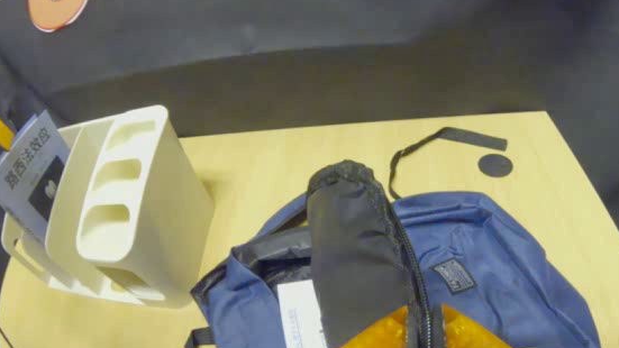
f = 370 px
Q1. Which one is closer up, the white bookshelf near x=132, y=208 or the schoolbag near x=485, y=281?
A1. The schoolbag is closer to the camera.

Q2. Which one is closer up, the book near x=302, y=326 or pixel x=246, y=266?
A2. The book near x=302, y=326 is closer to the camera.

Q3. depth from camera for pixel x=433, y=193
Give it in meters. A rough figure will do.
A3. That's 0.45 m.

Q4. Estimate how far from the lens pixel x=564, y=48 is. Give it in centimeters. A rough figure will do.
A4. About 45 cm.

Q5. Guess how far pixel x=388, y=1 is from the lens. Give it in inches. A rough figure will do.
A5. Around 19 in.

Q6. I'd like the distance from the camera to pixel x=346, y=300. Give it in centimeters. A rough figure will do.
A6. About 17 cm.

